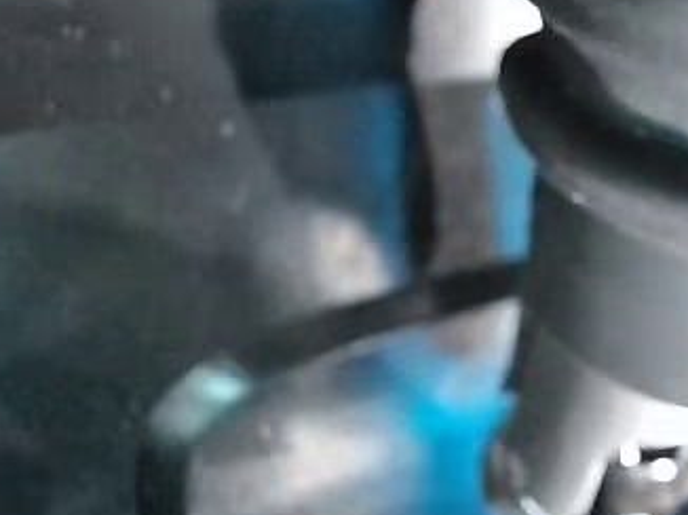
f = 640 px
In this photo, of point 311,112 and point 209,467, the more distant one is point 209,467.
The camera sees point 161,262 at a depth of 5.2 inches.
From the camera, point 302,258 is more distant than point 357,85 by 1.9 inches.
